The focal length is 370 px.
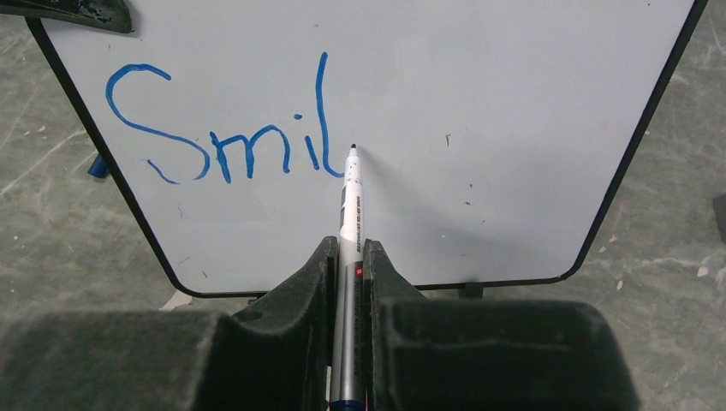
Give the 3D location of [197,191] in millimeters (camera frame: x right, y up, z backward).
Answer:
(-102, 7, -219)

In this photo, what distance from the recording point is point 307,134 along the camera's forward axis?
199 mm

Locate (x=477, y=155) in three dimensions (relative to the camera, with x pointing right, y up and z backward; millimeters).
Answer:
(60, 27, -208)

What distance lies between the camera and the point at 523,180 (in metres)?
0.220

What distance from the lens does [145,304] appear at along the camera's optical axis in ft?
0.979

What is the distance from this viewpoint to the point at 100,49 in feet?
0.550

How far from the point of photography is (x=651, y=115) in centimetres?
19.5

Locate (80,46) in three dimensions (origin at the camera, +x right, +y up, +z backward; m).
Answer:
(-0.131, 0.071, -0.167)

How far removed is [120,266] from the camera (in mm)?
307

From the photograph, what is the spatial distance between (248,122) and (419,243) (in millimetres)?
131

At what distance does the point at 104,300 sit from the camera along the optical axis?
0.299 meters

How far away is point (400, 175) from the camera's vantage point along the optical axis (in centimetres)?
21.6

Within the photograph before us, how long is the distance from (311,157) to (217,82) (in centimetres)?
6.0

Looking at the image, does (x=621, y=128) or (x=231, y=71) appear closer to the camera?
(x=231, y=71)

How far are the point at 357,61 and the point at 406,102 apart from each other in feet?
0.105

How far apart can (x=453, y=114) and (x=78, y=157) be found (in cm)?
33.9

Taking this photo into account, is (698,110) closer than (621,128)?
No

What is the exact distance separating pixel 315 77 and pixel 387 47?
37mm

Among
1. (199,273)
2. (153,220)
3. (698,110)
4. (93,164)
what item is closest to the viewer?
(153,220)

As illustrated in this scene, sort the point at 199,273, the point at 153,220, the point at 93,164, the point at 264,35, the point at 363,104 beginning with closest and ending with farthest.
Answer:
the point at 264,35
the point at 363,104
the point at 153,220
the point at 199,273
the point at 93,164

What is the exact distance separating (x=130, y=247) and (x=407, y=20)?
289mm

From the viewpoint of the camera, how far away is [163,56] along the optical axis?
0.171 meters
